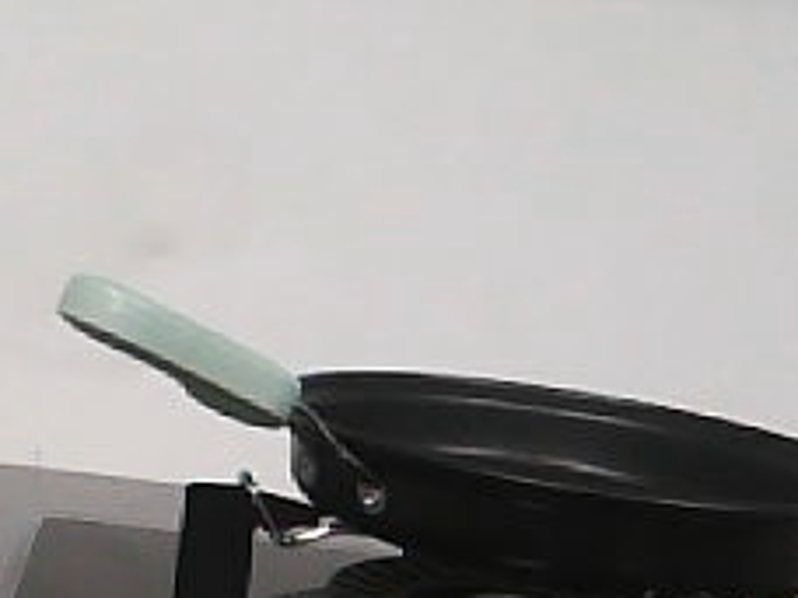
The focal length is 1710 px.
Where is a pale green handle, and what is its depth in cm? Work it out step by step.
Position in the image: (232, 375)
Edges: (65, 294), (293, 409)
Size in the image = sqrt((293 - 65)**2 + (409 - 294)**2) = 255 px
Real size ~ 5.9 cm
Depth = focal length * real size / size in the image = 1710 * 5.9 / 255 = 39.6 cm
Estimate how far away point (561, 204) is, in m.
0.721
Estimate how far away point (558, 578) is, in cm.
39.7
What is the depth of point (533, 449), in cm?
53.7
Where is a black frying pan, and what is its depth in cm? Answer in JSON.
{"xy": [736, 515], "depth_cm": 38.7}
